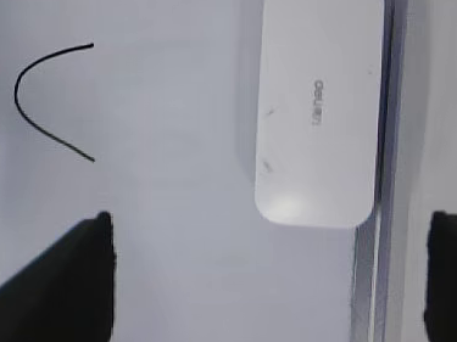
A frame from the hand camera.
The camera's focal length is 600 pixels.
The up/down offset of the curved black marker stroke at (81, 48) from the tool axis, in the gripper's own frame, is 1.1 inches down.
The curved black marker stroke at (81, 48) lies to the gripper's left.
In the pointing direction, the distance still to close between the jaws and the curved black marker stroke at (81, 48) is 9.4 inches.
